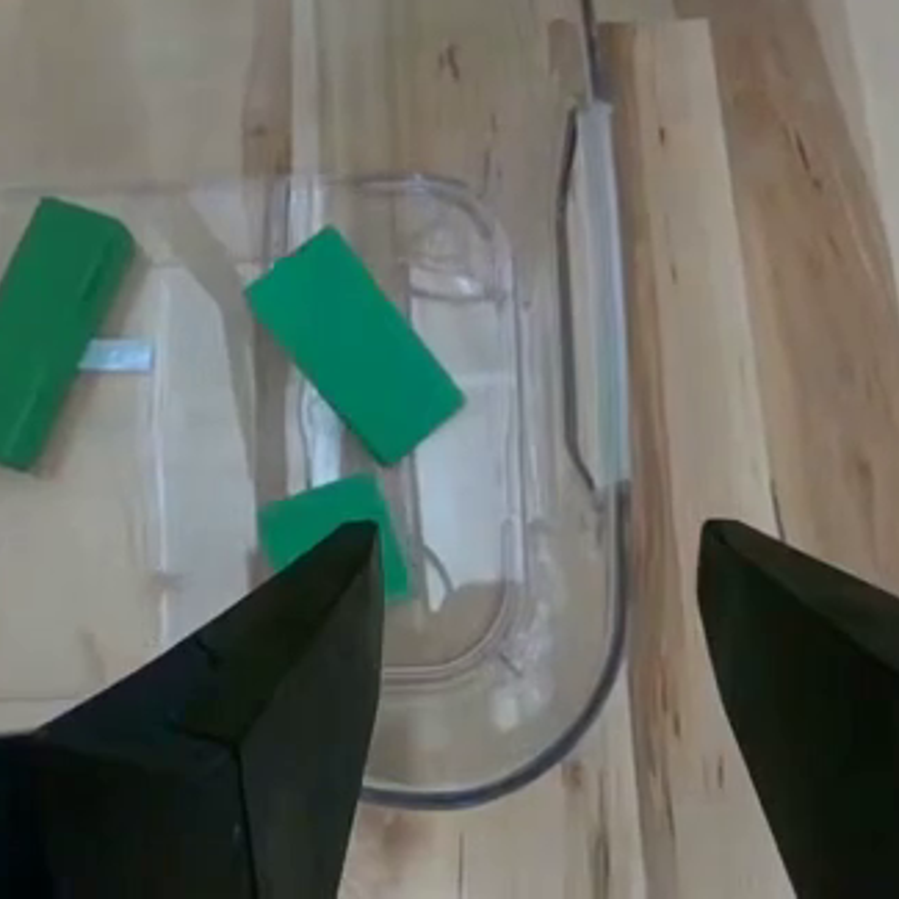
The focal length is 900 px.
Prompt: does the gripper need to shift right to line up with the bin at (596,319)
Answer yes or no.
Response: Yes.

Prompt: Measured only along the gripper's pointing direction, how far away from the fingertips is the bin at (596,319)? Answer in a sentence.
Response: The along-axis distance from the fingertips to the bin at (596,319) works out to 159 millimeters.

